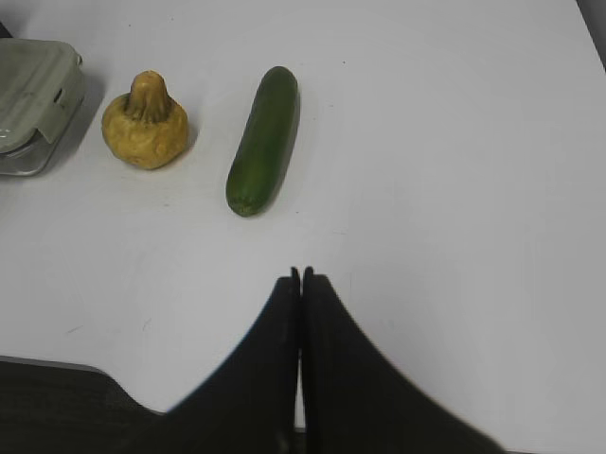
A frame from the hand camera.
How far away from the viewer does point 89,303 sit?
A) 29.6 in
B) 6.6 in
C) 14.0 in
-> C) 14.0 in
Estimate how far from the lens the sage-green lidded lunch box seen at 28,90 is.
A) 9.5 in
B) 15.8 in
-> B) 15.8 in
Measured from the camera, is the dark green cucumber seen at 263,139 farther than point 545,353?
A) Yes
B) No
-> A) Yes
